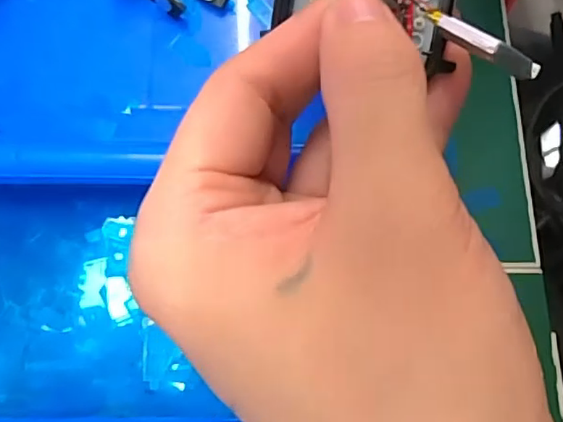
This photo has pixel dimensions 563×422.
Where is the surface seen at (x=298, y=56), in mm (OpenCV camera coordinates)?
(4, -35, 121)

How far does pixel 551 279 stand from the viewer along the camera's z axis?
0.32m

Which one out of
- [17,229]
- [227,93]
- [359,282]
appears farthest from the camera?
[17,229]

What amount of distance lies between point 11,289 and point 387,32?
0.16m

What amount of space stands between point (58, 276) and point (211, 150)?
11.3 cm

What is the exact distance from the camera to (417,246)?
90 millimetres

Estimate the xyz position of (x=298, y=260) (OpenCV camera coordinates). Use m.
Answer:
(0.004, 0.009, 0.100)

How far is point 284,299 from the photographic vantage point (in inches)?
3.80

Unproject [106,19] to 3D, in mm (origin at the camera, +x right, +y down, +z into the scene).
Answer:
(-70, -78, 226)

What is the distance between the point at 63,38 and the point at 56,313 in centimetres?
10.7

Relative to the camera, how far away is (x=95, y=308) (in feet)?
0.65

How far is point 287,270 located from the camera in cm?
9.9

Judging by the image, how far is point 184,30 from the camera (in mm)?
222

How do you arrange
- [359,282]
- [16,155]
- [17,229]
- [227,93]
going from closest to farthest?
[359,282] < [227,93] < [16,155] < [17,229]

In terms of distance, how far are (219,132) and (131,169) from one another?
0.08 m

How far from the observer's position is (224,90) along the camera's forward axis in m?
0.12

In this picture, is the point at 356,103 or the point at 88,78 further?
the point at 88,78

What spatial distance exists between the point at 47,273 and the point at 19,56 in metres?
0.09

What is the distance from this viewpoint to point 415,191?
9.2cm

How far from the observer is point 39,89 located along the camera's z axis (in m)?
0.22

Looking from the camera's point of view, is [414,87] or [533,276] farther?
[533,276]

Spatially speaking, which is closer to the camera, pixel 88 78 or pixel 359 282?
pixel 359 282
